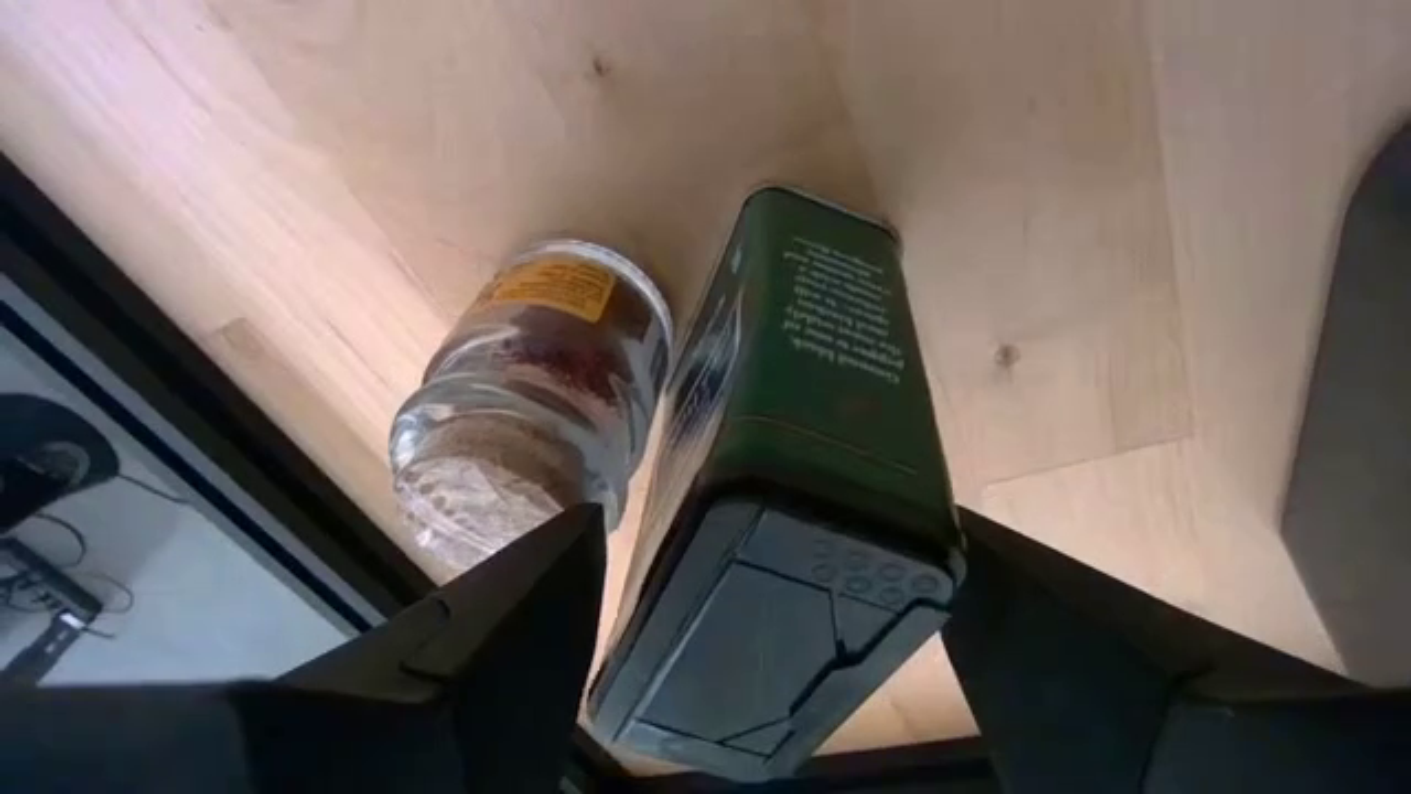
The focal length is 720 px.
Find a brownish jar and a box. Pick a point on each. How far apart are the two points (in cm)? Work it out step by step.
Brownish jar: pixel (530, 378), depth ~ 11.0 cm
Box: pixel (805, 442), depth ~ 7.6 cm
Difference across the image ~ 3.9 cm
Depth difference = 11.0 - 7.6 = 3.4 cm
Distance = sqrt(difference across the image**2 + depth difference**2) = sqrt(3.9**2 + 3.4**2) = 5.2 cm
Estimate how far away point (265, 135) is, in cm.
13.6
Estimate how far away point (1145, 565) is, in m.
0.180
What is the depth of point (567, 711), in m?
0.081
